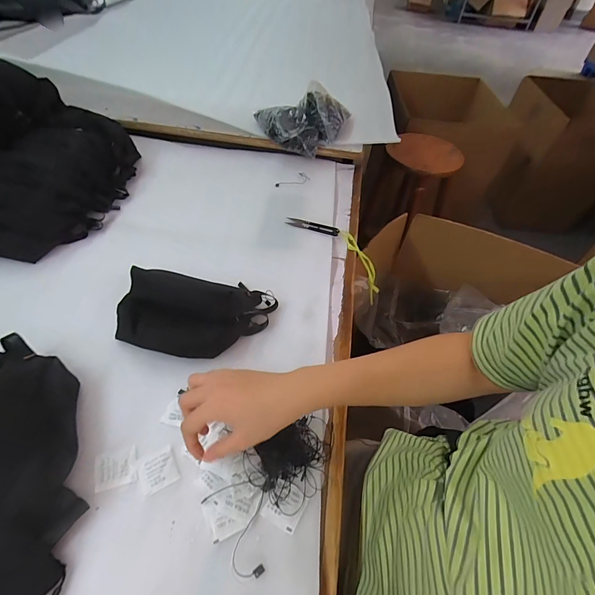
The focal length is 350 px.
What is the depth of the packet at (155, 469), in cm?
38.9
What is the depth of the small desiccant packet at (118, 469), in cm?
38.5
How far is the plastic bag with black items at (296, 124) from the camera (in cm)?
81.7
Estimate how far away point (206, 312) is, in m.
0.475
